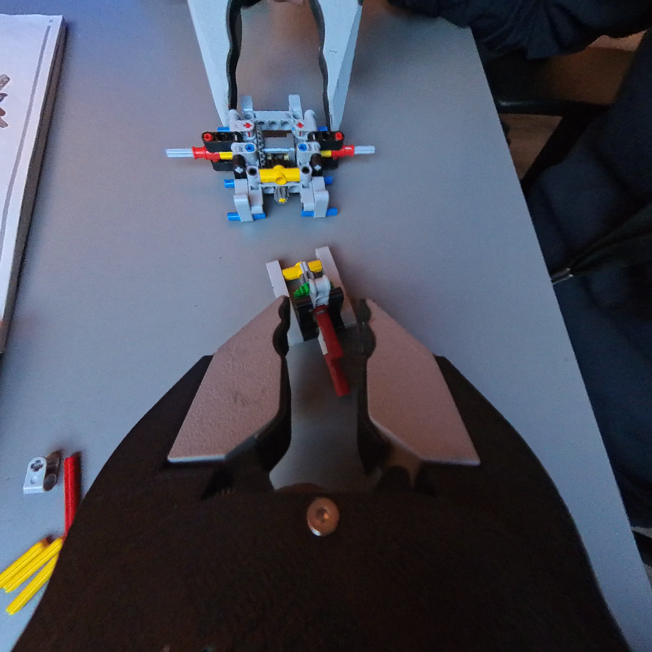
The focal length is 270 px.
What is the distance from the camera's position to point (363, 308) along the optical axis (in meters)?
0.123

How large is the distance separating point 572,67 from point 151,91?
1.435ft

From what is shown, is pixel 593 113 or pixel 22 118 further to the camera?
pixel 593 113

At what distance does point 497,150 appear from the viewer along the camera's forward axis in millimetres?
227

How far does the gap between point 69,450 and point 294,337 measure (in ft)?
0.398

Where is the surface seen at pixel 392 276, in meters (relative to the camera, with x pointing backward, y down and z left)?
(-0.181, -0.033, -0.044)

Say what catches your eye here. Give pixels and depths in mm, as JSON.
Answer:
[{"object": "open instruction booklet", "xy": [21, 141], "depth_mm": 177}, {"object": "grey table", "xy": [106, 282], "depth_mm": 159}, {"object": "grey connector", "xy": [40, 474], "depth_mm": 121}, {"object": "small sub-assembly", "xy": [314, 292], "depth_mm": 134}, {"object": "red axle", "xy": [70, 487], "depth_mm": 124}]

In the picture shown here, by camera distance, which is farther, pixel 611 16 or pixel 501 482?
pixel 611 16

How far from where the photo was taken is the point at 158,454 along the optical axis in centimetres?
6.4

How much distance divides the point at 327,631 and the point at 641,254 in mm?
258

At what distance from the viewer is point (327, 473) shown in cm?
14.1

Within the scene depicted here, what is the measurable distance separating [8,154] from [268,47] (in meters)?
0.210

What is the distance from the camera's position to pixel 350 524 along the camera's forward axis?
0.049 m

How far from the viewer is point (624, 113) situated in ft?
0.622

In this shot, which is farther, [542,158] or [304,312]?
[542,158]

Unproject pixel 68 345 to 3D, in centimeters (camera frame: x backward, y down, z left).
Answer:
(-14.6, 1.1, 13.7)

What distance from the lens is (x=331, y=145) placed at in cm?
17.8

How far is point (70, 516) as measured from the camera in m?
0.121
